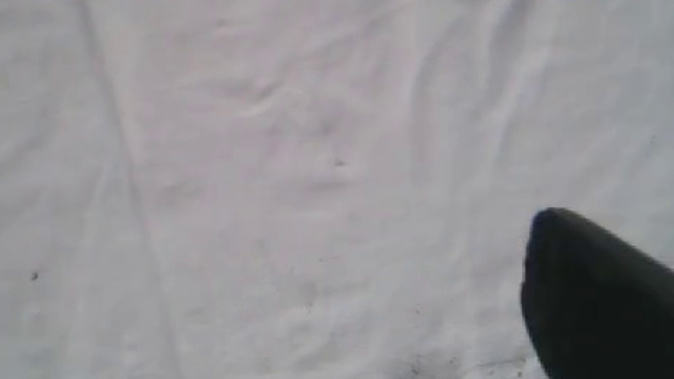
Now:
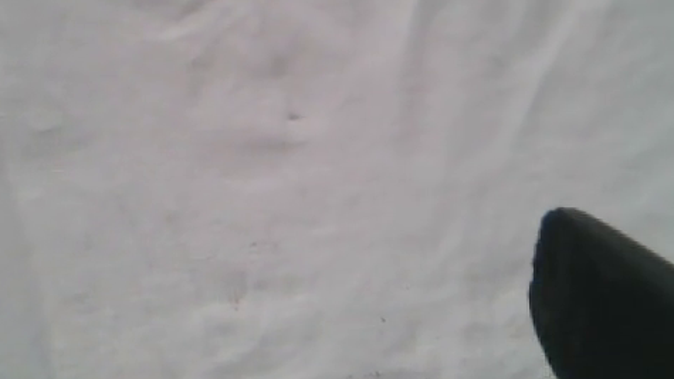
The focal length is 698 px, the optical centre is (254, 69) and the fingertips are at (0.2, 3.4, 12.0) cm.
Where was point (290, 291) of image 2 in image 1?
[348, 294]
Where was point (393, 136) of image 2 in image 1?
[409, 172]
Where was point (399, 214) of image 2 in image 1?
[420, 229]
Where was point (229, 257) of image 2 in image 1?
[303, 271]
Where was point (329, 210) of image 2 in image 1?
[371, 229]
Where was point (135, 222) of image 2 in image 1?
[235, 249]
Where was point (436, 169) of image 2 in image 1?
[443, 193]
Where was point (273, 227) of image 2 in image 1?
[332, 246]
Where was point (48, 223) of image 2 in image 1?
[174, 255]
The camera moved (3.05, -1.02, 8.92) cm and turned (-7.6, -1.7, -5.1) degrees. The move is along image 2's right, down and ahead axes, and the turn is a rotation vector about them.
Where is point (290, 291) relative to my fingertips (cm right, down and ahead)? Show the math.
Same point in image 1: (348, 294)
Lens distortion: small
Without the rotation = (348, 294) rotated by (7.6, 1.7, 5.1) degrees = (350, 204)
Disparity in y = 204 - 291 = -87 px
Pixels from centre = 204 - 69 = 135 px
Depth = (focal length * move down - pixels from centre * move ahead) / disparity = (698 * (-1.02) - 135 * 8.92) / (-87) = (-711.96 - 1204.2) / (-87) = -1916.16 / (-87) = 22.0 cm
Right of the camera = (x - centre x) * depth / focal length = (290 - 254) * 22.0 / 698 = 1.1 cm
Down from the camera = (y - centre y) * depth / focal length = (291 - 69) * 22.0 / 698 = 7.0 cm
Offset = (right, down, depth) - fingertips = (1.1, 7.0, 22.0) - (0.2, 3.4, 12.0) = (0.9, 3.6, 10.0) cm
Is that point where the fingertips would close? no
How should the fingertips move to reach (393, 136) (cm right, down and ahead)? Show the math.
Same point in image 1: (409, 172)
Lens distortion: small
Without the rotation = (409, 172) rotated by (7.6, 1.7, 5.1) degrees = (423, 93)
Disparity in y = 93 - 136 = -43 px
Pixels from centre = 93 - 69 = 24 px
Depth = (focal length * move down - pixels from centre * move ahead) / disparity = (698 * (-1.02) - 24 * 8.92) / (-43) = (-711.96 - 214.08) / (-43) = -926.04 / (-43) = 21.5 cm
Right of the camera = (x - centre x) * depth / focal length = (393 - 254) * 21.5 / 698 = 4.3 cm
Down from the camera = (y - centre y) * depth / focal length = (136 - 69) * 21.5 / 698 = 2.1 cm
Offset = (right, down, depth) - fingertips = (4.3, 2.1, 21.5) - (0.2, 3.4, 12.0) = (4.1, -1.3, 9.5) cm
Is that point where the fingertips would close? no
